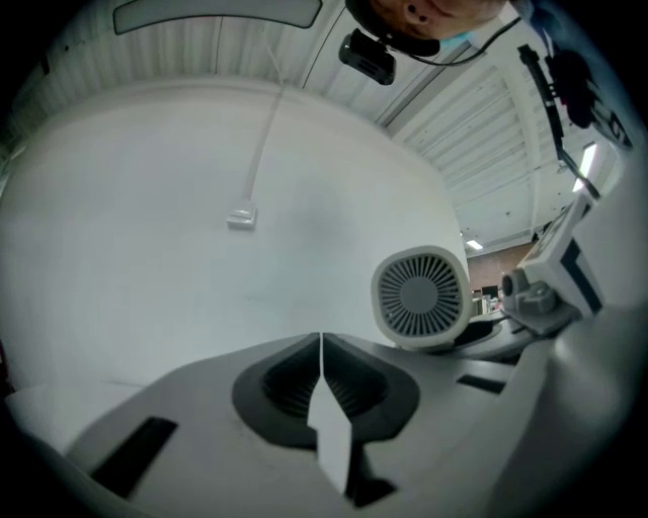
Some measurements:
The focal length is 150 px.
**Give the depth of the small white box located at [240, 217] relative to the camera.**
42.0 cm

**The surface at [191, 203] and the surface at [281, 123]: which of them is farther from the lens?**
the surface at [281, 123]

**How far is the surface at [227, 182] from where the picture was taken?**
46.0 cm

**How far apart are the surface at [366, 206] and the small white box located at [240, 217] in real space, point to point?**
57.0 cm

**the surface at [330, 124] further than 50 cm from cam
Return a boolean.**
true

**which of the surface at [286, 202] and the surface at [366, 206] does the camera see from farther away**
the surface at [366, 206]

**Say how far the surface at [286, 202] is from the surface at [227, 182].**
23.0 cm

